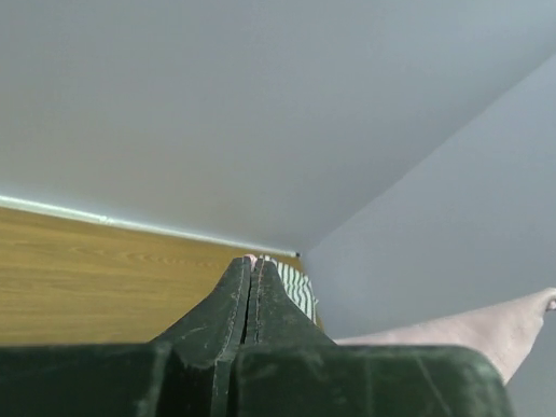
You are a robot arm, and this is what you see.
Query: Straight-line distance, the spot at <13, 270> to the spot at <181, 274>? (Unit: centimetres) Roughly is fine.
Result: 31
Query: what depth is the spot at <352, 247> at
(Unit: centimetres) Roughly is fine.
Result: 108
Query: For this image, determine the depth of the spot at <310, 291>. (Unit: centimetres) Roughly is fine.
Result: 110
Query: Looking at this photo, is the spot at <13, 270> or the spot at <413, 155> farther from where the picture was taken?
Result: spot at <413, 155>
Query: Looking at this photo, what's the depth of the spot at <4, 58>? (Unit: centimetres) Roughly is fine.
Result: 52
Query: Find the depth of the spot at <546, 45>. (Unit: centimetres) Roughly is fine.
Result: 79
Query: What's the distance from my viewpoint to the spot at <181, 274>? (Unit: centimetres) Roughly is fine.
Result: 86
